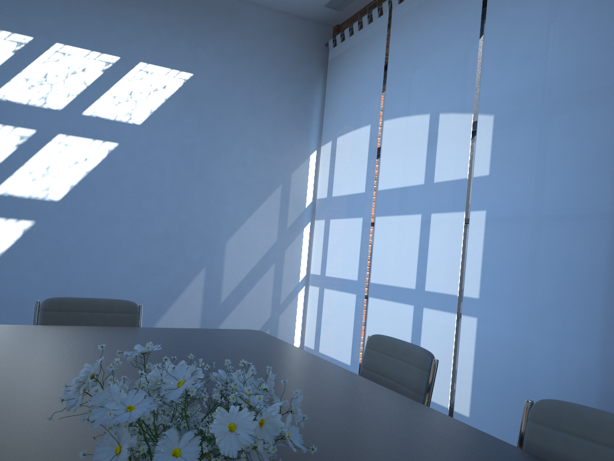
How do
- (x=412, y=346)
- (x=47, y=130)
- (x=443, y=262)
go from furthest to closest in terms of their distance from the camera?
(x=47, y=130)
(x=443, y=262)
(x=412, y=346)

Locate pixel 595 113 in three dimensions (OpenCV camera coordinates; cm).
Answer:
(164, -78, 302)

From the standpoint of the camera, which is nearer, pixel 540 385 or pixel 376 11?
pixel 540 385

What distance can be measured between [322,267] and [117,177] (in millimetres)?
2332

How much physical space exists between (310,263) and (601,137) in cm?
375

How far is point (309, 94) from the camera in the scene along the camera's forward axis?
6.20 m

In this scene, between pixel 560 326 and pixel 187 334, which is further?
pixel 560 326

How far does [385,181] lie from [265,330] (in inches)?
89.1

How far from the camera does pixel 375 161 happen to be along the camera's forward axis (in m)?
5.10

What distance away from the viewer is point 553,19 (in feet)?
11.0

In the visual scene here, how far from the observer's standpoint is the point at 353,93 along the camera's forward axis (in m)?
5.59

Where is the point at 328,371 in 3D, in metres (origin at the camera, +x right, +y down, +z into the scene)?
(0.08, 0.47, 2.11)

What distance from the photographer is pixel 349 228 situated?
5.42 meters

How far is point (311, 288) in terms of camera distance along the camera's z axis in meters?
6.10

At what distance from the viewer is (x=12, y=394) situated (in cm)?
146

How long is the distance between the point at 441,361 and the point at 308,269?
8.29 feet

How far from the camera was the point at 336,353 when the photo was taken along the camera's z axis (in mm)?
5454

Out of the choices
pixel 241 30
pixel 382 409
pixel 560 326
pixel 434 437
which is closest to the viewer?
pixel 434 437

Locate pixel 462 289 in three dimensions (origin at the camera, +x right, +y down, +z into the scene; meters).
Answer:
(1.37, 0.33, 4.68)

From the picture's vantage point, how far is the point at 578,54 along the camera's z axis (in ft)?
10.4

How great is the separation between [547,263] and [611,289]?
1.42 ft

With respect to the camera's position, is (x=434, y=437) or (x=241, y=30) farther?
(x=241, y=30)

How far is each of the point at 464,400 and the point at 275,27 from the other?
14.7 ft
